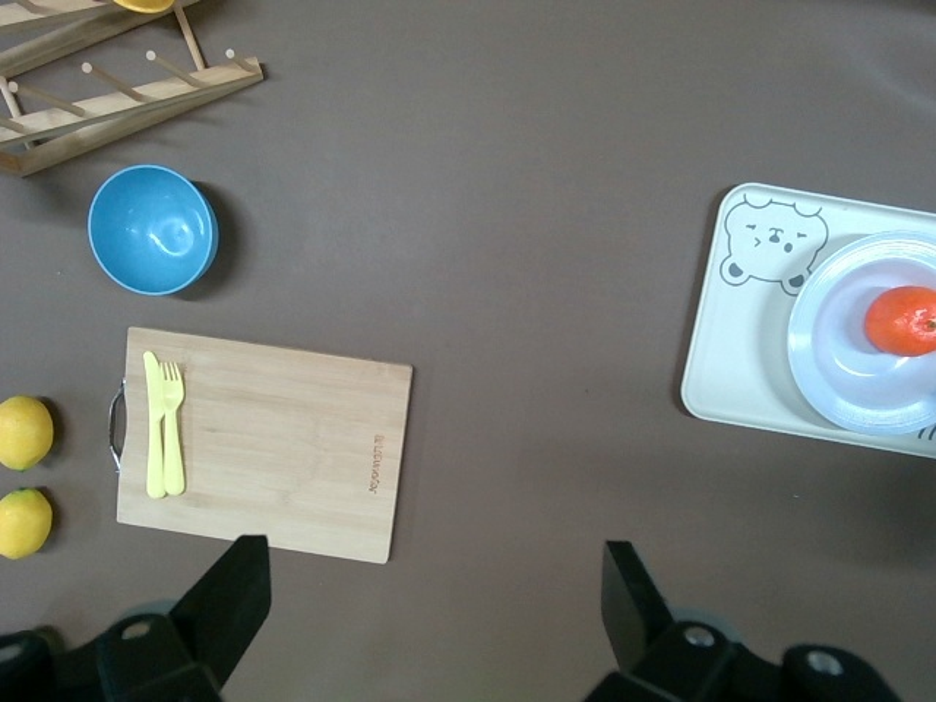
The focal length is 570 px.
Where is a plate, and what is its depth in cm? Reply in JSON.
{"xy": [869, 391], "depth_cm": 64.2}
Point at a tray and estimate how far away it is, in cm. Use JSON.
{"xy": [775, 233], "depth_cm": 62.6}
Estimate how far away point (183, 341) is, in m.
0.651
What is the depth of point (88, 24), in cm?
60.7
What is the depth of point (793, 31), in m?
0.604
